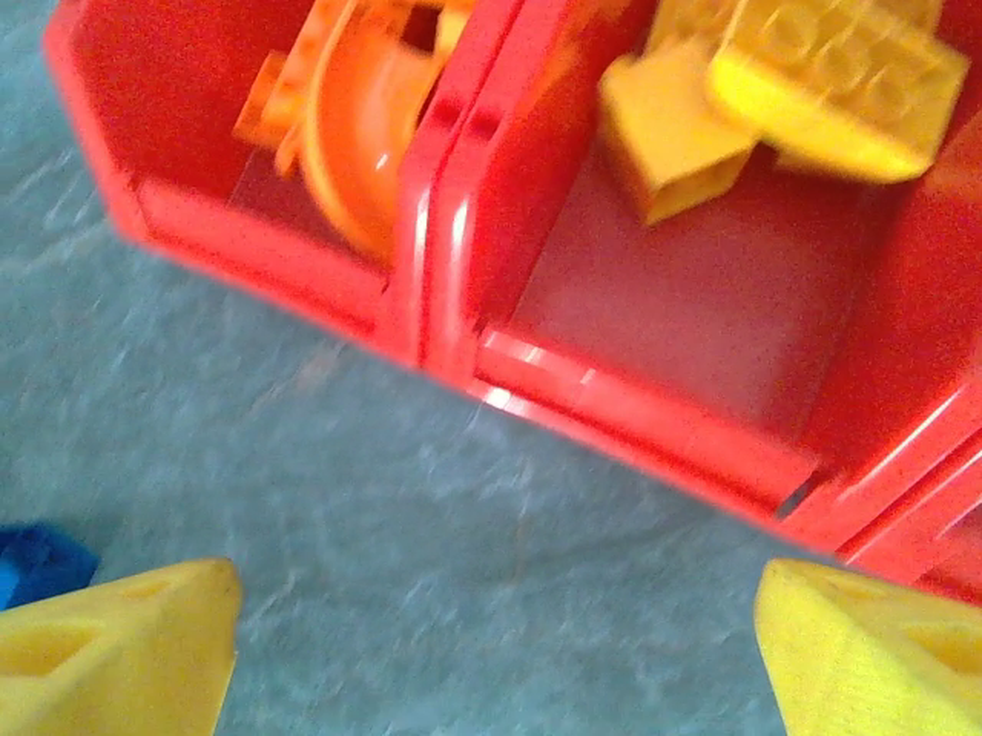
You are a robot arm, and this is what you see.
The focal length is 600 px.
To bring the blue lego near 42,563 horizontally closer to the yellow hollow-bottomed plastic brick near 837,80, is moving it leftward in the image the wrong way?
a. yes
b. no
a

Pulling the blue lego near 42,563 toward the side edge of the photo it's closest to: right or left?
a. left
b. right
a

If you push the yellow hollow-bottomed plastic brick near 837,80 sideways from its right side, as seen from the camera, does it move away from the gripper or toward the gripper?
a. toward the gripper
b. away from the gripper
a

